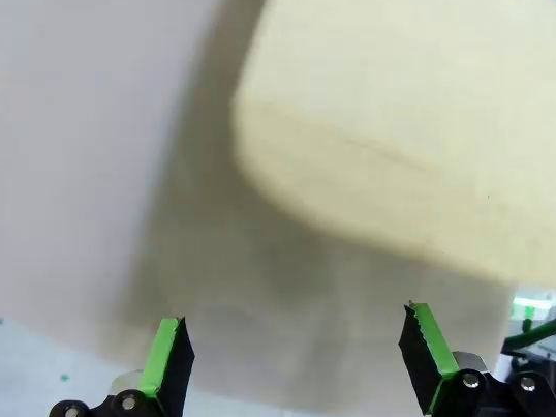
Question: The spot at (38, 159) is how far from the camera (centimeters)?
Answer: It's about 14.2 centimeters away.

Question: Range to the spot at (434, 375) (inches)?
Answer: It's about 3.8 inches away.

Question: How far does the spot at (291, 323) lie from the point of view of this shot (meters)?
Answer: 0.187 meters or so.

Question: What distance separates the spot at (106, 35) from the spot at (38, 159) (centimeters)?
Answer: Around 6.8 centimeters.

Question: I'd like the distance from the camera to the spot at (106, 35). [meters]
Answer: That's 0.156 meters.

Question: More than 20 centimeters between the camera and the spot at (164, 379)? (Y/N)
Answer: N

